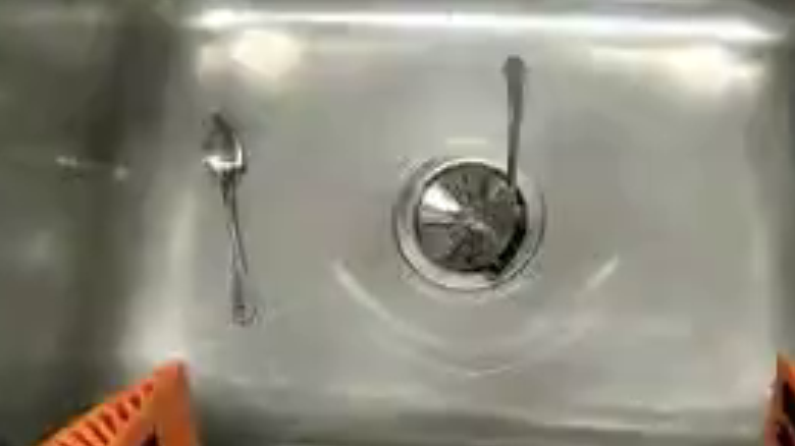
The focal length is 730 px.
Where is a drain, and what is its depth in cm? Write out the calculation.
Location: (463, 221)
Endpoints: (395, 224), (539, 224)
Size in the image = 539 - 395 = 144 px
Physical size: about 10.7 cm
Distance = focal length * physical size / size in the image = 730 * 10.7 / 144 = 54.2 cm
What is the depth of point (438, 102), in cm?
56.5
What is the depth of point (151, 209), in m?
0.537
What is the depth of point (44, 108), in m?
0.452
